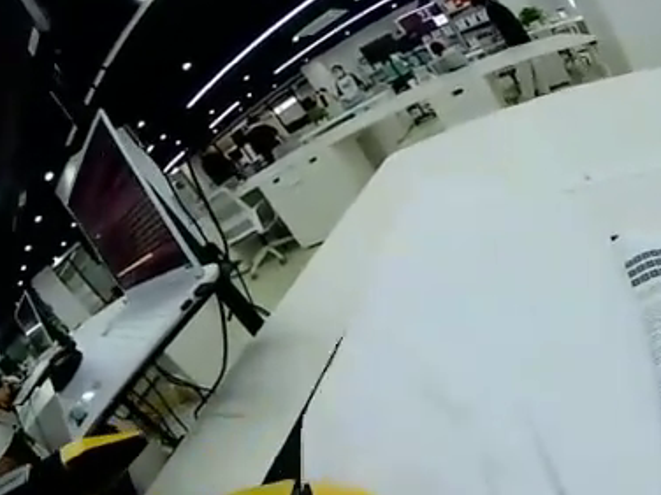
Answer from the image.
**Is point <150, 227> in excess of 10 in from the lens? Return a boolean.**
true

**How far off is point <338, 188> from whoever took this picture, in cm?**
about 263 cm

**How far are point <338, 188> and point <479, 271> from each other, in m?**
about 2.32 m

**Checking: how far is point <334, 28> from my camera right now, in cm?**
about 580 cm

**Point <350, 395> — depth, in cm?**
about 31 cm

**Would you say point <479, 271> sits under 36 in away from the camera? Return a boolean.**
true

